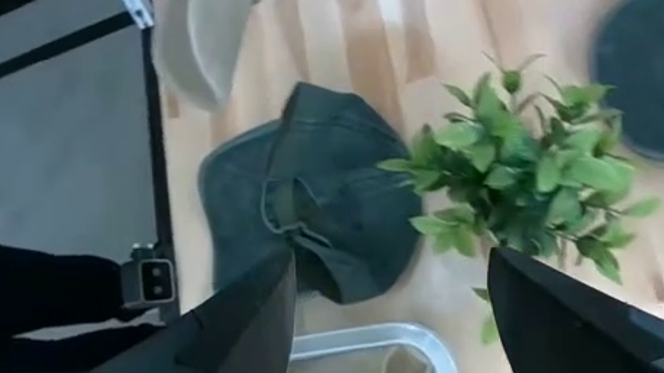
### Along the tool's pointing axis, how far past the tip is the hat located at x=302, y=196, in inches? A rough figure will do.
about 13 in

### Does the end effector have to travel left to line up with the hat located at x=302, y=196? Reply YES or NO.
YES

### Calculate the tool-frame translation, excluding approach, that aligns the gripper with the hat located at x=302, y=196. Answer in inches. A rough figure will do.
3 in to the left and 4 in down

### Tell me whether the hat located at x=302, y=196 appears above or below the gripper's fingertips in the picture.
above

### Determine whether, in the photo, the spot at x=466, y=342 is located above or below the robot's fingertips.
below

